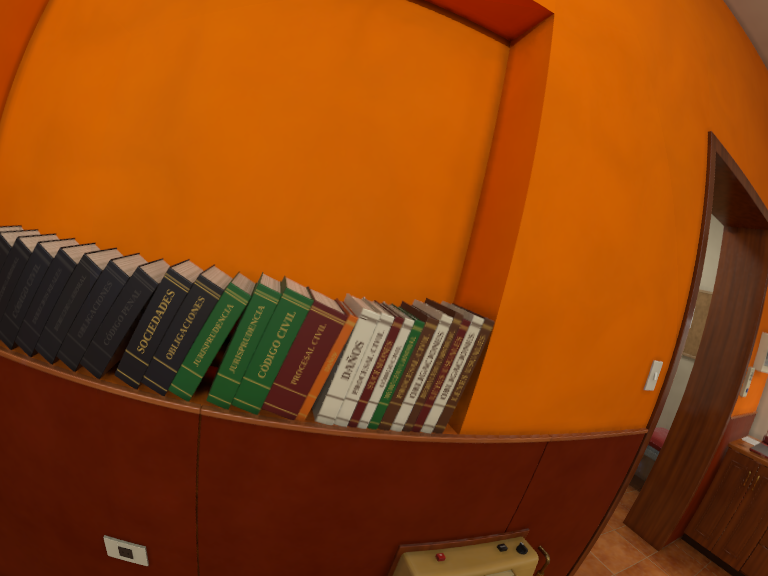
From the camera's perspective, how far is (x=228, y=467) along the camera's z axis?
692 millimetres

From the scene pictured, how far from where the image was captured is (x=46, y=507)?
0.565 m

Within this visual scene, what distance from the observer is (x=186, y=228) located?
2.648 ft

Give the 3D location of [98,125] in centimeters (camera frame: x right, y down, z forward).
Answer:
(-72.2, -41.1, 68.9)

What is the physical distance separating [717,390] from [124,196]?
2903 mm

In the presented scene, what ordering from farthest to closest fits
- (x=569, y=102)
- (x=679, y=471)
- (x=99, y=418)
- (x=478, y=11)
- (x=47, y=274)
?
(x=679, y=471) → (x=478, y=11) → (x=569, y=102) → (x=99, y=418) → (x=47, y=274)

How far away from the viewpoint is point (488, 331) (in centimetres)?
82.4

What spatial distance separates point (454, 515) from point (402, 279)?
26.45 inches

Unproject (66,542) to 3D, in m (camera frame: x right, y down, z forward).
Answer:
(-0.875, 0.702, 0.588)

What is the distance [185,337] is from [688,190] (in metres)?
1.576

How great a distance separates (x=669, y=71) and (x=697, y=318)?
8.304 feet

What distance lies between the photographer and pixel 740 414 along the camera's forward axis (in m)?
1.553

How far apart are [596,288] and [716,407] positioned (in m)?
1.716

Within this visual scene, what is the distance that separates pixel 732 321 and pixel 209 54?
2.791 m

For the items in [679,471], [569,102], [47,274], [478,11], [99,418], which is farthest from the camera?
[679,471]

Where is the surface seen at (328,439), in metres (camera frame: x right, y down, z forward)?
(-0.118, 0.322, 0.744)

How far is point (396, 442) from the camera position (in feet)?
2.595

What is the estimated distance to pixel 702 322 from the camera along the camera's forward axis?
239.5 centimetres

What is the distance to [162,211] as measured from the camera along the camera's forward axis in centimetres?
78.2

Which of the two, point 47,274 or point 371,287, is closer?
point 47,274

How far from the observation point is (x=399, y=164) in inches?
36.51

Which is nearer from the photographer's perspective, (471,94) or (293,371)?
(293,371)

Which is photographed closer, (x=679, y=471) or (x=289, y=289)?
(x=289, y=289)
